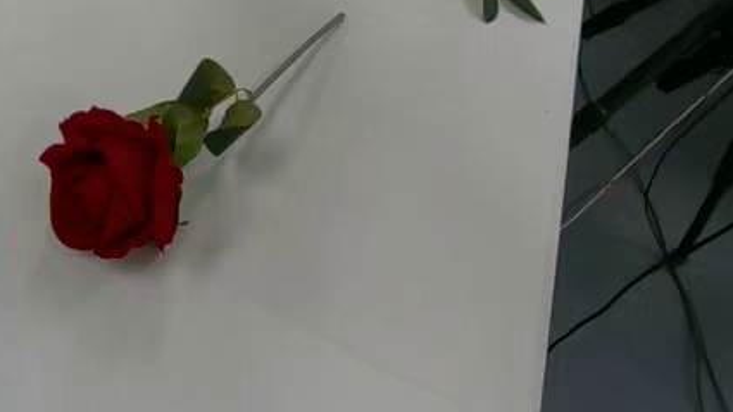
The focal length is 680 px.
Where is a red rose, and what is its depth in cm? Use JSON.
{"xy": [109, 185], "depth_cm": 33.9}
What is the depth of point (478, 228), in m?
0.50
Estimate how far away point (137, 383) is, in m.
0.35
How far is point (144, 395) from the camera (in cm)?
35.2
